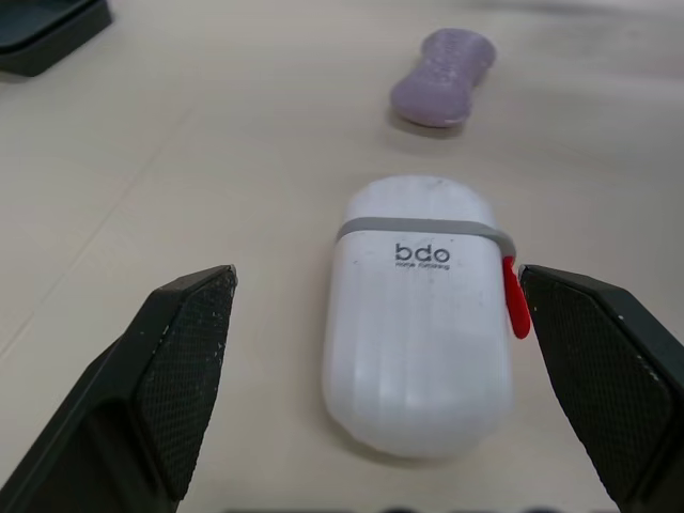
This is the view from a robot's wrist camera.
**How far is the case at (x=419, y=307) from me, looking through this camera? Use a full sentence.**
In this image, the depth of the case at (x=419, y=307) is roughly 13.3 cm.

**Would the spot at pixel (x=616, y=403) be more than 4 cm from the camera in this shot? Yes or no?**
Yes.

**Work out which of the spot at pixel (x=352, y=241) and the spot at pixel (x=435, y=319) is closer to the camera. Use a full sentence.**
The spot at pixel (x=352, y=241) and the spot at pixel (x=435, y=319) differ in depth, and the closer of them is the spot at pixel (x=435, y=319).

**Say the depth of the spot at pixel (x=490, y=378). Use a full sentence.**
The spot at pixel (x=490, y=378) has a depth from the camera of 12.0 cm.

**Say which is more distant from the camera: the spot at pixel (x=436, y=372) or the spot at pixel (x=625, y=368). Use a full sentence.**
As for the spot at pixel (x=436, y=372) and the spot at pixel (x=625, y=368), the farther away is the spot at pixel (x=436, y=372).

**Can you estimate how far the spot at pixel (x=490, y=378) is from the case at (x=419, y=307)? Use a full sentence.**
The distance from the case at (x=419, y=307) to the spot at pixel (x=490, y=378) is 2.9 cm.

**Along the viewing direction, how far away is the spot at pixel (x=389, y=379)? Use a full sentence.**
The distance from the camera to the spot at pixel (x=389, y=379) is 12.2 cm.

